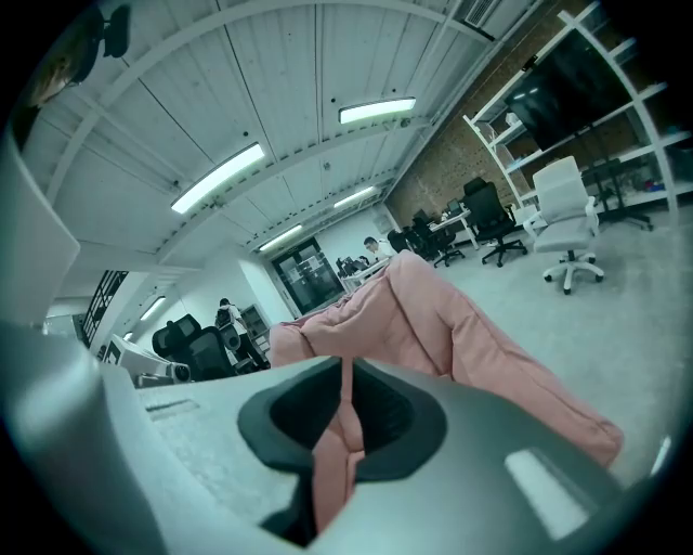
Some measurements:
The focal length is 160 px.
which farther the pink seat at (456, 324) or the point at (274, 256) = The point at (274, 256).
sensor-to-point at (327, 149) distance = 2.23 m.
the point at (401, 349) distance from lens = 0.48 m.
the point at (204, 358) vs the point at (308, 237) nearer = The point at (204, 358).
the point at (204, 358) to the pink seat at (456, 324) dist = 1.34 m.
